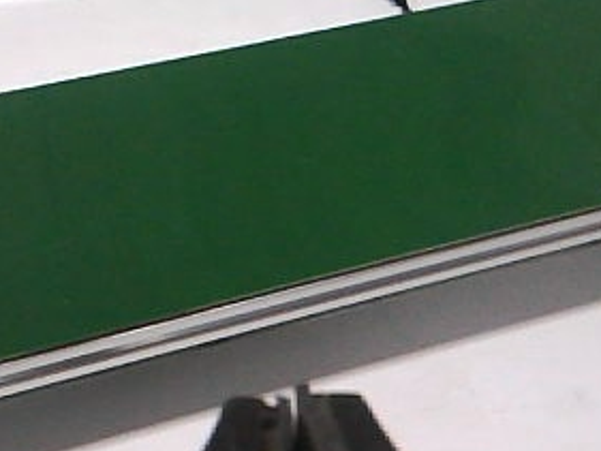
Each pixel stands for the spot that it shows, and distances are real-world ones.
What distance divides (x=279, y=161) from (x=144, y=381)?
11.5cm

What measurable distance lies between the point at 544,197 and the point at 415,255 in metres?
0.066

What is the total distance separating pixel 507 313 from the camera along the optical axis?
49.7 centimetres

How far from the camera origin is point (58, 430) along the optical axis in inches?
17.57

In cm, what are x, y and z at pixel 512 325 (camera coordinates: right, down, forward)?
(9.9, 4.7, 49.2)

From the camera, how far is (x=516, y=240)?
44.0 cm

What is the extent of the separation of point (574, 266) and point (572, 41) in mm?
111

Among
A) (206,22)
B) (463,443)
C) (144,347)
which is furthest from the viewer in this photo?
(206,22)

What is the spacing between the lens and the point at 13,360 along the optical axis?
388 millimetres

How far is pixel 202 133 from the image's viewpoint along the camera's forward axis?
0.470 meters

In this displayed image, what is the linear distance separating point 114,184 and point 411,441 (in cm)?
16.8

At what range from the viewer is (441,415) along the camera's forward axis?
45.8 cm

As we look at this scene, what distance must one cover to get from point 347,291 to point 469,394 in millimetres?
84

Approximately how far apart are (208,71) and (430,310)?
0.509 ft

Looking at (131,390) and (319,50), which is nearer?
(131,390)

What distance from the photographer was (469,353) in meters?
0.480

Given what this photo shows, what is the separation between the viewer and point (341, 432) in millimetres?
109

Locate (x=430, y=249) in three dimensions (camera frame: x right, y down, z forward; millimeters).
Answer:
(53, 10, 429)

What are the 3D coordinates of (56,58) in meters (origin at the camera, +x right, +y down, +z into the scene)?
(-0.142, -0.097, 0.608)

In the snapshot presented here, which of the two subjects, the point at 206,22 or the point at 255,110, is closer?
the point at 255,110

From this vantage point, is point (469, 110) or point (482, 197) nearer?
point (482, 197)

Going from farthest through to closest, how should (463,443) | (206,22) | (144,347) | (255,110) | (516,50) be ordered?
(206,22), (516,50), (255,110), (463,443), (144,347)

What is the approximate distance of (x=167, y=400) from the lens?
45.9cm
